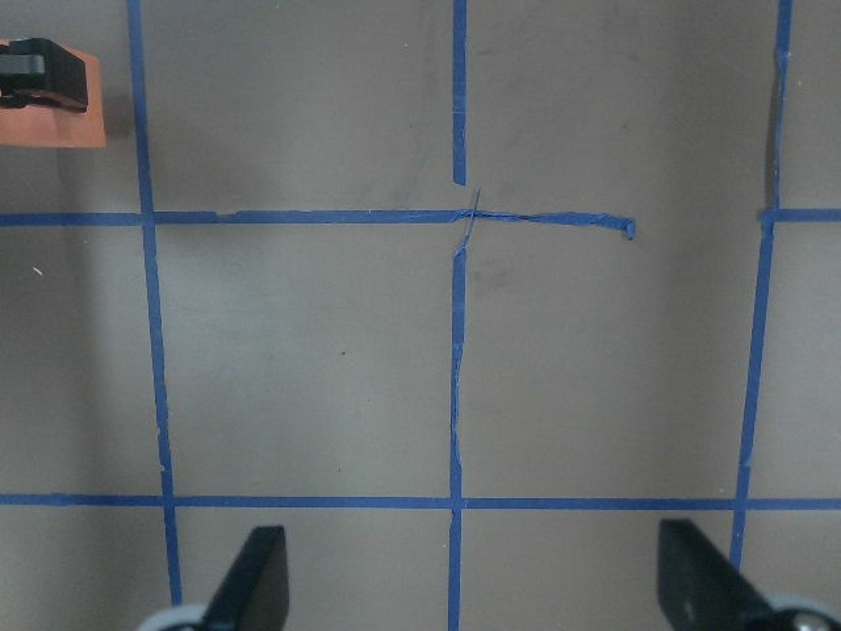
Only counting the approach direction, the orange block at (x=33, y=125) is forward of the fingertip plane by 264 mm.
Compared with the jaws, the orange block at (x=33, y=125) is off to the left.
